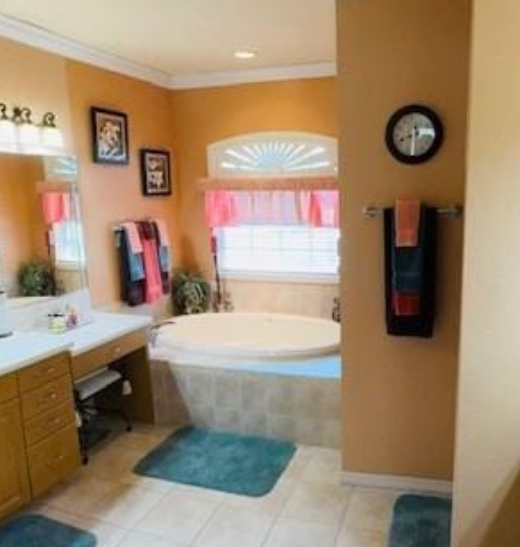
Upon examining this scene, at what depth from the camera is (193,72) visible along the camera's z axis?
177 inches

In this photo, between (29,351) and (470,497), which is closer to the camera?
(470,497)

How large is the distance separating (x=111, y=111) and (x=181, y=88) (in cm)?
89

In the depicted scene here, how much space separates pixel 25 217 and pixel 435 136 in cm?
253

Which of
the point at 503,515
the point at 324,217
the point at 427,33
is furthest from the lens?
the point at 324,217

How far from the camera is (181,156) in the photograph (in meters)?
4.82

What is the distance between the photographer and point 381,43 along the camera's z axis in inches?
100

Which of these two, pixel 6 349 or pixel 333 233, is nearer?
pixel 6 349

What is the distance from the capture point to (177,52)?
12.6 ft

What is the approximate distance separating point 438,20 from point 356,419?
2.08 meters

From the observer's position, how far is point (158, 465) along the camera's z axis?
325cm

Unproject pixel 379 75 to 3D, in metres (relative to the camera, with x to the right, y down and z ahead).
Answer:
(0.60, -0.98, 2.57)

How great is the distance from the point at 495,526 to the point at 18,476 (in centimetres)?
224

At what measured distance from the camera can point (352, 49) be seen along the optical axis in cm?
259

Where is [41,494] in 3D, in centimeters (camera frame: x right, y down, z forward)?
(-118, 122, 298)

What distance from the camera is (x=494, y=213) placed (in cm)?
165

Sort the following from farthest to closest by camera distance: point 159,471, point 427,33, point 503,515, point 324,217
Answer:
1. point 324,217
2. point 159,471
3. point 427,33
4. point 503,515

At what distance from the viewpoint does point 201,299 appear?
482 cm

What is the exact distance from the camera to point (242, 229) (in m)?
4.79

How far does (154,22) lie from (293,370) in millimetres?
2290

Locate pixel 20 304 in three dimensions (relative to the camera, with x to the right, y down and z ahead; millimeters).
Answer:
(-1472, 199, 3418)

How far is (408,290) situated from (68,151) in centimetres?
247

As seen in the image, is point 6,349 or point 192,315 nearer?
point 6,349
